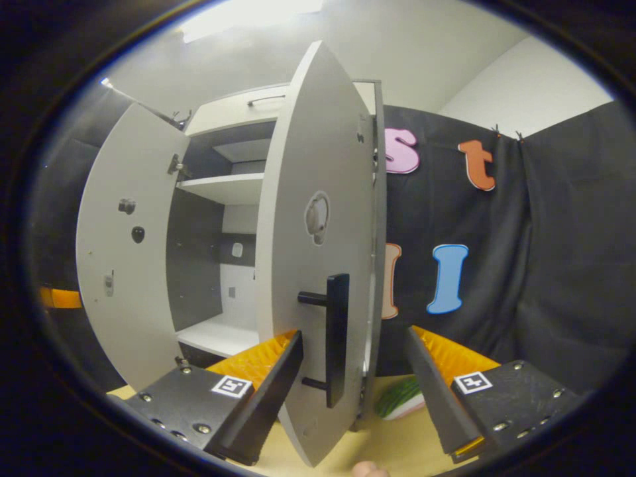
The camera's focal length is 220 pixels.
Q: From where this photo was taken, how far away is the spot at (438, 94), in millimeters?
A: 1488
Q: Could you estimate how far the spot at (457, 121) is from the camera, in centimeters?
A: 71.9
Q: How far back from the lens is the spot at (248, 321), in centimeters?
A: 67.8
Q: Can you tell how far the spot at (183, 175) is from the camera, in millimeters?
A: 474
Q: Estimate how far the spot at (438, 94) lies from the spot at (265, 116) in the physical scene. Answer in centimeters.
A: 223.0
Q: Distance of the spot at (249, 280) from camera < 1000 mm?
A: Yep
